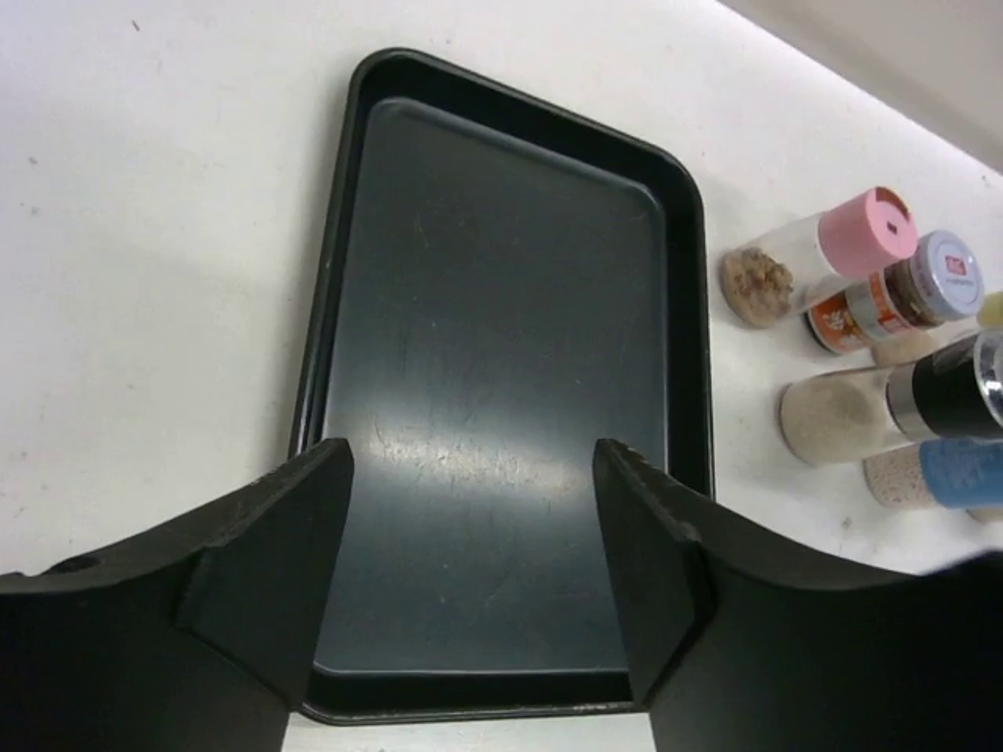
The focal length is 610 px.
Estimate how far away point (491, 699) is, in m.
0.287
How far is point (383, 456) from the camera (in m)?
0.303
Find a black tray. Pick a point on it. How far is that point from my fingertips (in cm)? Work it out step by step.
Where the fingertips would meet: pixel (470, 452), depth ≈ 14.9 cm
Black tray: pixel (510, 317), depth ≈ 35.4 cm
Ahead = object depth - fingertip depth = 35.4 - 14.9 = 20.5 cm
Right of the fingertips ≈ 1.6 cm
Down from the fingertips ≈ -5.6 cm
Straight-line distance = sqrt(ahead^2 + right^2 + down^2) = sqrt(20.5^2 + 1.6^2 + (-5.6)^2) = 21.3 cm
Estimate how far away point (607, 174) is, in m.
0.414
